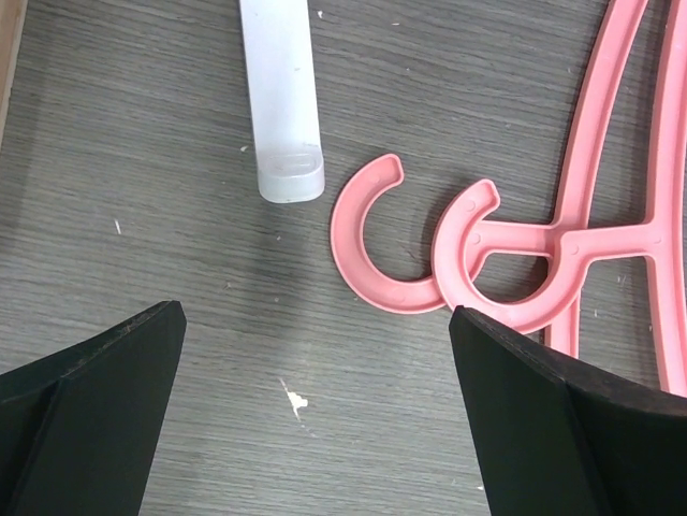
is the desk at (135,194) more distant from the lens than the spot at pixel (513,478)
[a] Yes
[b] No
[a] Yes
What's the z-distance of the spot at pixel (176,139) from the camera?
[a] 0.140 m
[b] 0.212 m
[b] 0.212 m
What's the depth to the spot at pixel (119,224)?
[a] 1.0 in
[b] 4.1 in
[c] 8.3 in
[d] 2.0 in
[c] 8.3 in
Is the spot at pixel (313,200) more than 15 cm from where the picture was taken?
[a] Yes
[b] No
[a] Yes
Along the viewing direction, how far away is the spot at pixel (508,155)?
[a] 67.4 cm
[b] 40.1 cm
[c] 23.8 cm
[c] 23.8 cm
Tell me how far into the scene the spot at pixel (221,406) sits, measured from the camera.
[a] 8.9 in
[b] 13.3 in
[a] 8.9 in
